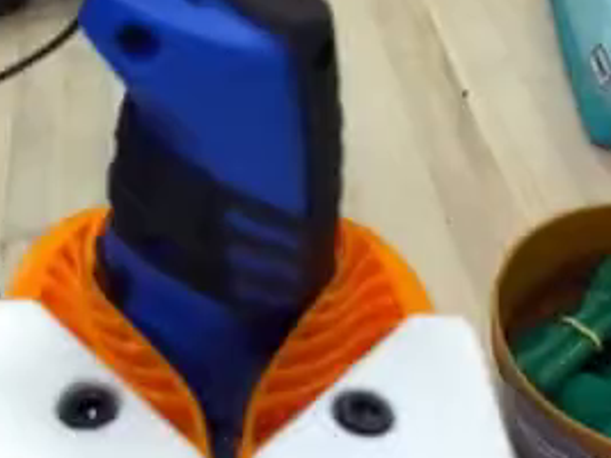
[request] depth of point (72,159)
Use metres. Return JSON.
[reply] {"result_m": 0.630}
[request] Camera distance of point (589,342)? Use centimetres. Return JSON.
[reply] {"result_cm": 46.1}
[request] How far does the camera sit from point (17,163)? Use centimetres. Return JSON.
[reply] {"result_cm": 63.2}
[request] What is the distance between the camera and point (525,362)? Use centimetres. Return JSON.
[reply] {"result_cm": 46.1}
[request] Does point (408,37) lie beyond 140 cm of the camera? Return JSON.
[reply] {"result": false}
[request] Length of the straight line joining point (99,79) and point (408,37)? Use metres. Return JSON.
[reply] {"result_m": 0.258}
